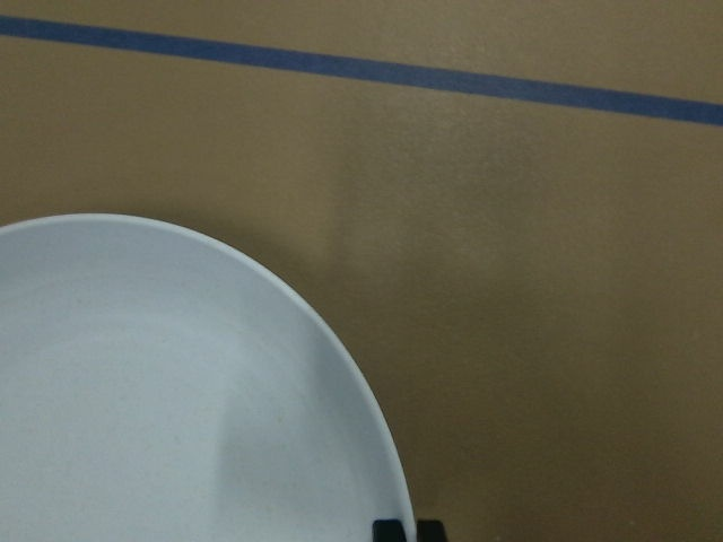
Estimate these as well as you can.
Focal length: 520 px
depth margin the spot at (231,42) over the spot at (532,412) ... 3.9 cm.
the spot at (420,352) depth estimate ... 20.1 cm.
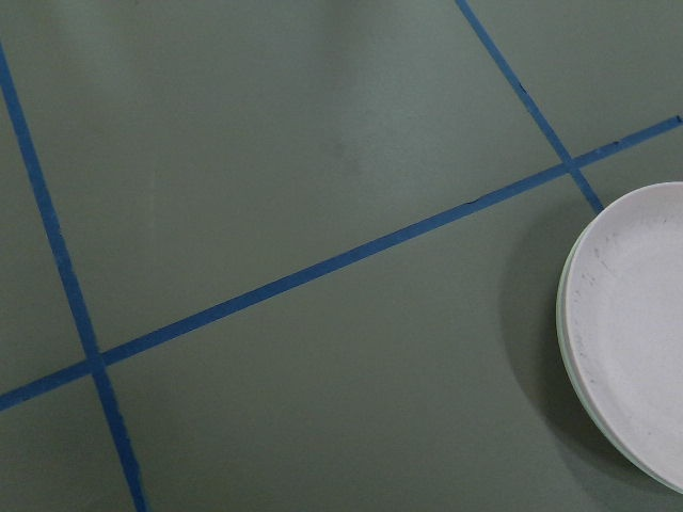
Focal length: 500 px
depth margin the spot at (183,54) over the spot at (116,468) ... 9.9 cm.
the spot at (519,158) depth estimate ... 41.8 cm.
